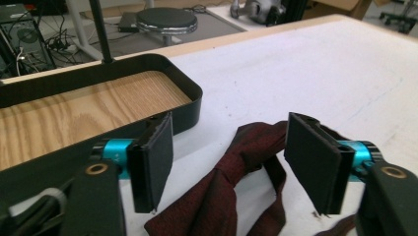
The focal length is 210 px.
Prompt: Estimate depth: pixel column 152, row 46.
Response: Pixel column 152, row 46 sits 175 centimetres from the camera.

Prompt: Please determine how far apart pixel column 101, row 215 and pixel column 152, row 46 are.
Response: The direct distance between pixel column 101, row 215 and pixel column 152, row 46 works out to 186 centimetres.

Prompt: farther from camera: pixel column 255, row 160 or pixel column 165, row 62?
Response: Of the pair pixel column 255, row 160 and pixel column 165, row 62, the one farther out is pixel column 165, row 62.

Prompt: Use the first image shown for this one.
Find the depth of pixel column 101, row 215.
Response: Pixel column 101, row 215 sits 5 centimetres from the camera.

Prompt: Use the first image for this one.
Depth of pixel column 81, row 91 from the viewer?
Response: As far as I can tell, pixel column 81, row 91 is 21 centimetres from the camera.

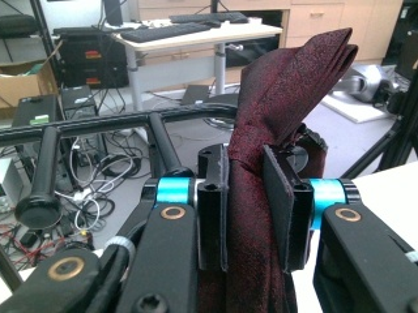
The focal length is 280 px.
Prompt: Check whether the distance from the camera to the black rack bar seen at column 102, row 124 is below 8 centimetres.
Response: nope

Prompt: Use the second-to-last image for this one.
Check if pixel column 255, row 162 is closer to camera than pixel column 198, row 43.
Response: yep

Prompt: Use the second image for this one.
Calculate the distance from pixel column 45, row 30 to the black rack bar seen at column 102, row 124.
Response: Pixel column 45, row 30 and the black rack bar seen at column 102, row 124 sit about 265 centimetres from each other.

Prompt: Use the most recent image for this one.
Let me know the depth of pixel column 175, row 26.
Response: The distance from the camera to pixel column 175, row 26 is 136 centimetres.

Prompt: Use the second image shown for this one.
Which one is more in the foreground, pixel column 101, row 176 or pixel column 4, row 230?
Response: Between pixel column 4, row 230 and pixel column 101, row 176, the nearer to the camera turns out to be pixel column 4, row 230.

